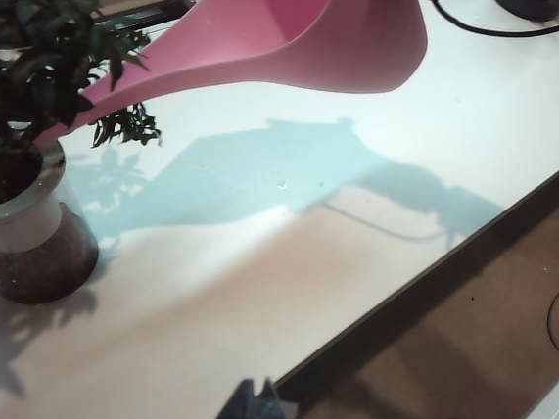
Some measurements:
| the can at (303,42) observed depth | 32.6 centimetres |
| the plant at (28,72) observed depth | 22.1 centimetres |
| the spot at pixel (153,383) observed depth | 39.5 centimetres |
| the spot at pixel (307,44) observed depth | 32.8 centimetres |
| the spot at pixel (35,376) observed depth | 39.2 centimetres |
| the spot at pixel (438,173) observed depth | 57.9 centimetres |
